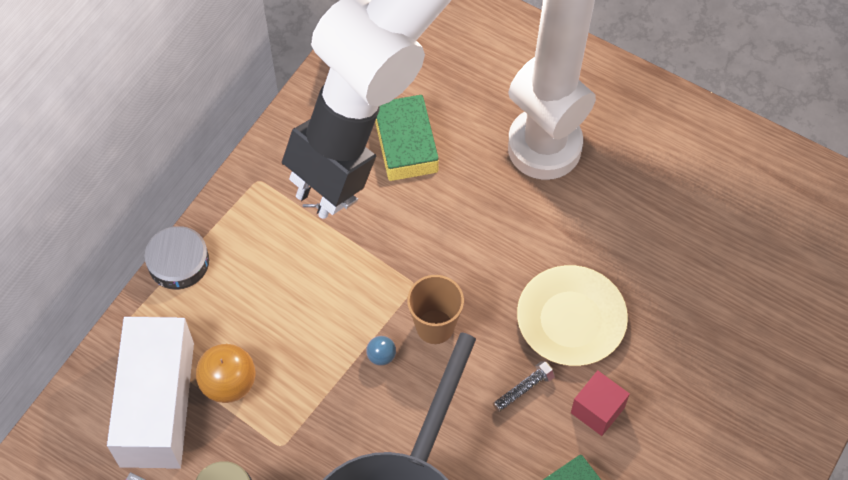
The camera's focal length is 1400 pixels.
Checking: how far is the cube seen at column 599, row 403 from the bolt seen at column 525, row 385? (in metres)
0.10 m.
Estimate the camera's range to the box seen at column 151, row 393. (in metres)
1.77 m.
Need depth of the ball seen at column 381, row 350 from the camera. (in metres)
1.85 m.
